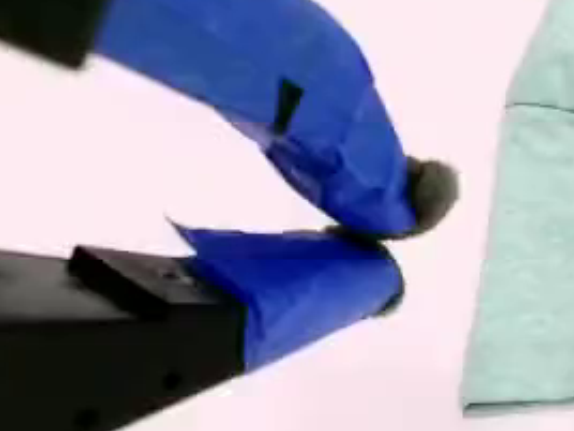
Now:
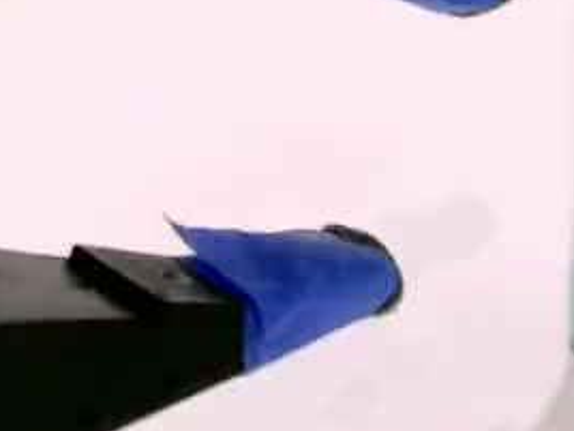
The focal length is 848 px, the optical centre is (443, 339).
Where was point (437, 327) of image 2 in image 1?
[369, 387]
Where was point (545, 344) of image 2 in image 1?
[443, 404]
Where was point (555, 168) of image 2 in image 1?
[466, 280]
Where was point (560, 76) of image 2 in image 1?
[477, 216]
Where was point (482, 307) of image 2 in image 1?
[403, 375]
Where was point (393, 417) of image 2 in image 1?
out of view
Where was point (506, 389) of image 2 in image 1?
out of view
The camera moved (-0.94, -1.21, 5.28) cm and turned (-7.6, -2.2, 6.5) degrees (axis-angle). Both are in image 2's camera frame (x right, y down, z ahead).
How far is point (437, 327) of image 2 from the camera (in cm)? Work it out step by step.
Match in image 1: (369, 387)
Lens distortion: small
With the camera's turn undone = (369, 387) rotated by (7.6, 2.2, -6.5) degrees = (401, 281)
Parallax in y = 281 - 327 = -46 px
Pixels from centre = 281 - 339 = -58 px
Depth = (focal length * move down - pixels from centre * move ahead) / parallax = (848 * (-1.21) - (-58) * 5.28) / (-46) = (-1026.08 - (-306.24)) / (-46) = -719.84 / (-46) = 15.6 cm
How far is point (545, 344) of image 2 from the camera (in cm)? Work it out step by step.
Match in image 1: (443, 404)
Lens distortion: small
With the camera's turn undone = (443, 404) rotated by (7.6, 2.2, -6.5) degrees = (477, 289)
Parallax in x = 477 - 545 = -68 px
Pixels from centre = 477 - 443 = 34 px
Depth = (focal length * move right - pixels from centre * move ahead) / parallax = (848 * (-0.94) - 34 * 5.28) / (-68) = (-797.12 - 179.52) / (-68) = -976.64 / (-68) = 14.4 cm
